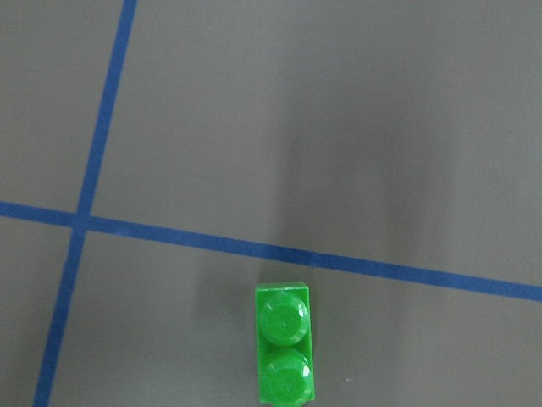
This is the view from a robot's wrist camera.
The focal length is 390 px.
Please compute the straight-line distance between the spot at <264, 198> and the spot at <216, 393>. In centimeters, please. Tell me briefly.
Approximately 13.2 cm.
Please compute the straight-line distance between the green block at <287, 354> and the spot at <98, 153>. In centimeters, please. Tell me briefly.
Approximately 18.5 cm.
Please compute the straight-line distance between the spot at <22, 101> and the spot at <250, 146>. In centimeters, please. Tell me briefly.
Approximately 16.4 cm.
Please compute the straight-line distance between the spot at <28, 30> and the spot at <417, 154>. In centimeters, please. Tell me briefly.
Approximately 29.4 cm.
is the camera less than 30 cm away from the green block at <287, 354>
(yes/no)
Yes.
Please report the distance between the lens and the spot at <216, 393>. In centimeters, please. Answer in a sentence.
The spot at <216, 393> sits about 25.8 cm away.
Is the spot at <264, 198> more than 11 cm from where the picture was taken? (yes/no)
Yes.
